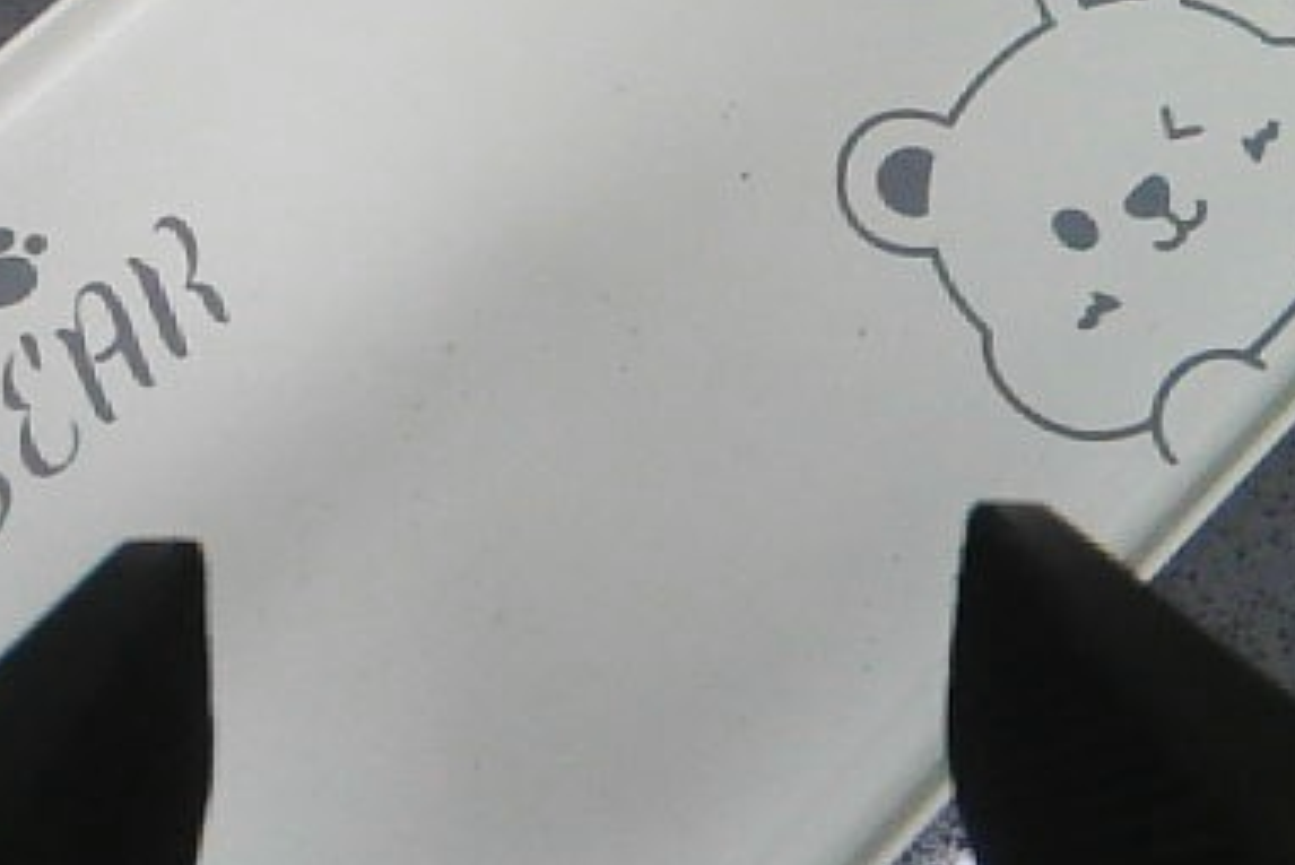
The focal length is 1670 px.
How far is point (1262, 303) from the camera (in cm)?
37.2
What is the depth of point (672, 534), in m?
0.361
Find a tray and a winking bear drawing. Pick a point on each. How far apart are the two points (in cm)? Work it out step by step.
Tray: pixel (713, 130), depth ≈ 39.1 cm
Winking bear drawing: pixel (1127, 205), depth ≈ 38.0 cm
Gap in the image plane ≈ 9.4 cm
Depth gap = 39.1 - 38.0 = 1.1 cm
Total distance = sqrt(gap in the image plane^2 + depth gap^2) = sqrt(9.4^2 + 1.1^2) = 9.5 cm
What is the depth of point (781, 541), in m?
0.359
